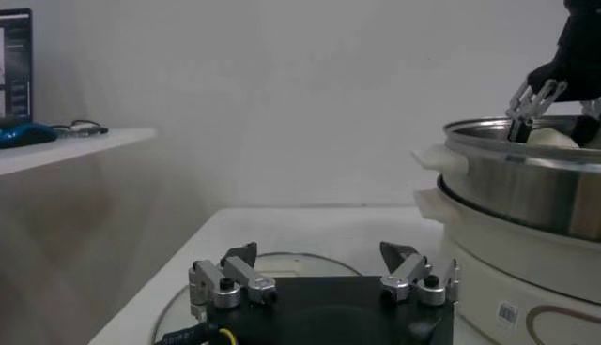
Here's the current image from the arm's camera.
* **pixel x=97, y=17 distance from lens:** 68.9 cm
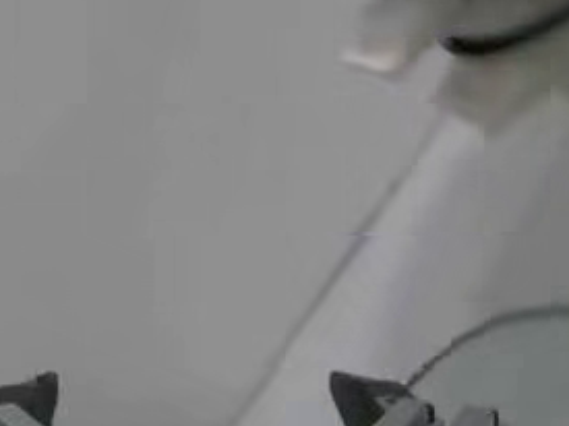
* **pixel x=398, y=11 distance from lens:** 33.1 cm
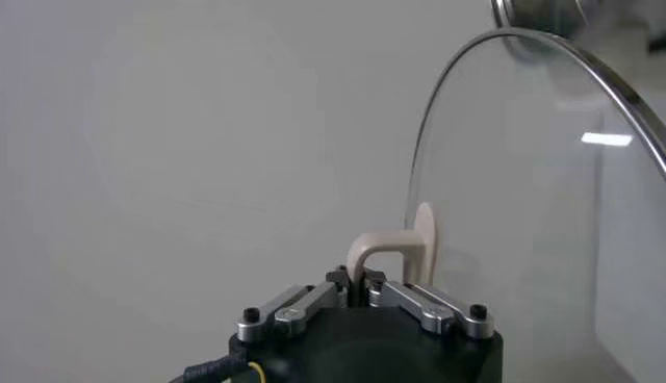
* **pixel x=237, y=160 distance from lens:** 65.1 cm
